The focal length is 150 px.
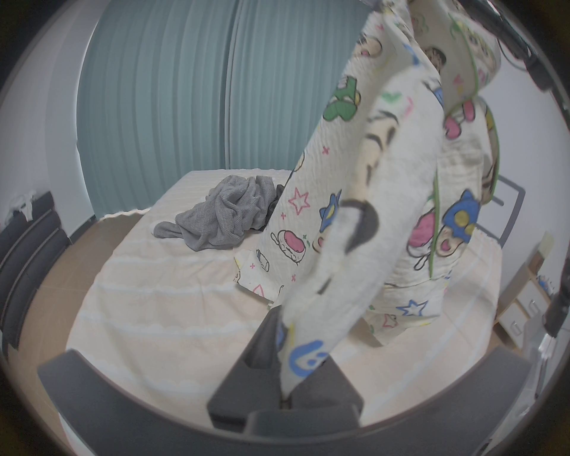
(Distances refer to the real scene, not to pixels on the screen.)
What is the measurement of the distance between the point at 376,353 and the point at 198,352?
0.764ft

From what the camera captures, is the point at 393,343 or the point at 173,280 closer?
the point at 393,343

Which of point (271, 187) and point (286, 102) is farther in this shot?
point (286, 102)

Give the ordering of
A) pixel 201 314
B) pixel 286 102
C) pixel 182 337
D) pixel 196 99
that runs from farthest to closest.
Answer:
pixel 286 102, pixel 196 99, pixel 201 314, pixel 182 337

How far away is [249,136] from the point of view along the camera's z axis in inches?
50.39

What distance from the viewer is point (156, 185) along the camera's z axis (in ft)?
3.992

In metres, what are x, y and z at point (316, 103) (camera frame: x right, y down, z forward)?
(0.328, -1.257, 1.271)

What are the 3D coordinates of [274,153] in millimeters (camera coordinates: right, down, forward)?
(-96, -747, 1439)

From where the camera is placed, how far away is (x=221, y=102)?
3.358ft

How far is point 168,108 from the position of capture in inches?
35.39

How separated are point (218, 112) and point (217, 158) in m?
0.414

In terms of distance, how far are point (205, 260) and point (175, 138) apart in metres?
1.416

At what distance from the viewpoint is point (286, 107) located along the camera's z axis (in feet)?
4.006

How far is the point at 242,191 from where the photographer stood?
34.6 centimetres

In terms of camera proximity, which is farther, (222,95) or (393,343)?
(222,95)

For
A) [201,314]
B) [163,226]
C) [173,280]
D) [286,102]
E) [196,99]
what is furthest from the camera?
[286,102]

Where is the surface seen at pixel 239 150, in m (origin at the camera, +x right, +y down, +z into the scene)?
(-0.425, -0.728, 1.318)

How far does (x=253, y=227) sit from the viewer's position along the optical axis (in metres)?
0.366

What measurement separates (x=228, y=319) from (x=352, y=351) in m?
0.175

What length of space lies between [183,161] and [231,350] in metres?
1.560

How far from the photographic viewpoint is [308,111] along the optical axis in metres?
1.296

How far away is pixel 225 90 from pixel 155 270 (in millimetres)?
1456

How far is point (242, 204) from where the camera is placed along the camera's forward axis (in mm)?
326
